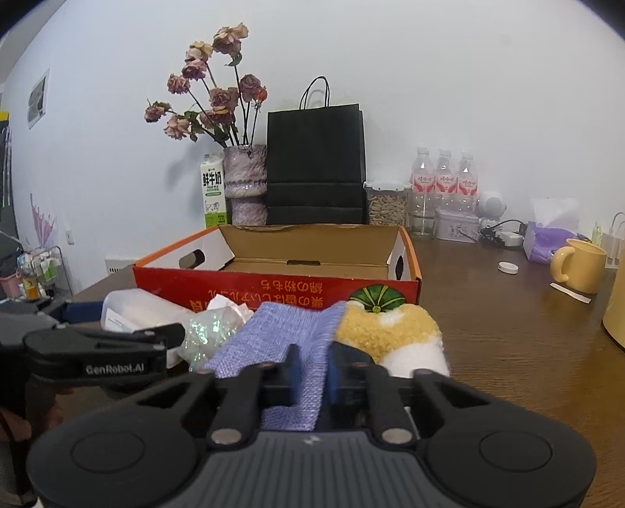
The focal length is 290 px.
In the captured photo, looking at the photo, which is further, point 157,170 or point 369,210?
point 157,170

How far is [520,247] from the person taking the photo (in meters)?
0.60

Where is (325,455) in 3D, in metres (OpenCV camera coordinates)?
(0.002, 0.034, 0.050)

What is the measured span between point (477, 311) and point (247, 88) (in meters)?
0.68

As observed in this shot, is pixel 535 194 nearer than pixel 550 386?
No

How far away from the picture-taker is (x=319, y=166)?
0.69 metres

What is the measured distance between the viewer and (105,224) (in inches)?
44.50

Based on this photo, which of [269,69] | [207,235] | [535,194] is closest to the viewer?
[207,235]

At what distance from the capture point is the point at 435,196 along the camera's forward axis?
681 mm

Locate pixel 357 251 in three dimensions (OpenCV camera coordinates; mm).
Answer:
(73, -51, 482)

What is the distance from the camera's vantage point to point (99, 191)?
1.07 m

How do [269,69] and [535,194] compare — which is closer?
[535,194]

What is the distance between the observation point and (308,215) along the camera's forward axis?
0.74 m

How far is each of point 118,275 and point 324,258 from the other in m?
0.42

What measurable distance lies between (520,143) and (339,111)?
527 mm

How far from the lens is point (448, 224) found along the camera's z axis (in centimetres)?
64.1

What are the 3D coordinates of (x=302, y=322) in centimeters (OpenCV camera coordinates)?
(-0.7, 2.5, 18.2)

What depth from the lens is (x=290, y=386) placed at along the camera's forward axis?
87 mm

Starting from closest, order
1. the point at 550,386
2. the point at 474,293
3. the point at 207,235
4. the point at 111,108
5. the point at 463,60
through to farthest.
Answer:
the point at 550,386 → the point at 474,293 → the point at 207,235 → the point at 463,60 → the point at 111,108

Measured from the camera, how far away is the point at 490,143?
634mm

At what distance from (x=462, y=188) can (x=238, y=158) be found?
23.89 inches

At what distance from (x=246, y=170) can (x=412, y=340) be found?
0.69 meters

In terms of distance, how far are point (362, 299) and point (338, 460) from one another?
0.22 meters
